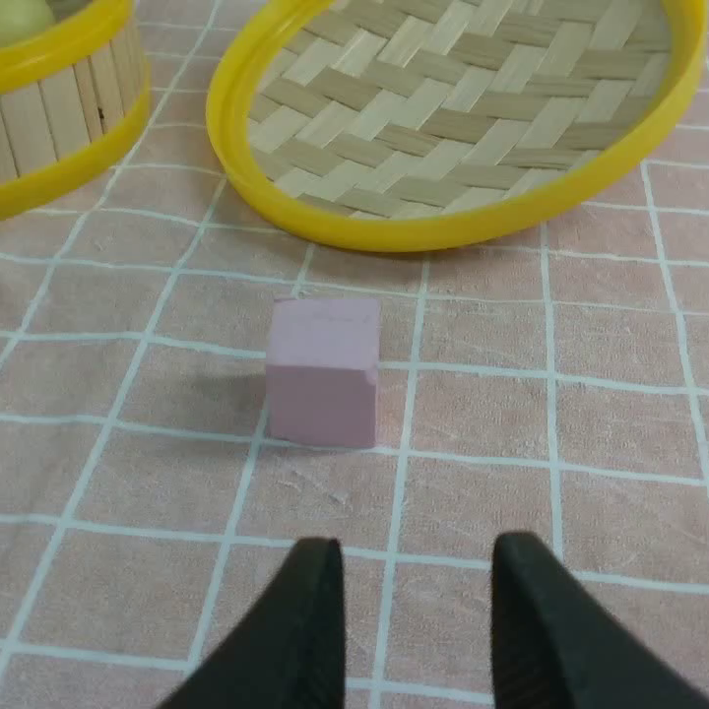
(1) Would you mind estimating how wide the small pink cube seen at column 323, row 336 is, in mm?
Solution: 33 millimetres
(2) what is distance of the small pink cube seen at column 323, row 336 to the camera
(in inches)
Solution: 10.8 inches
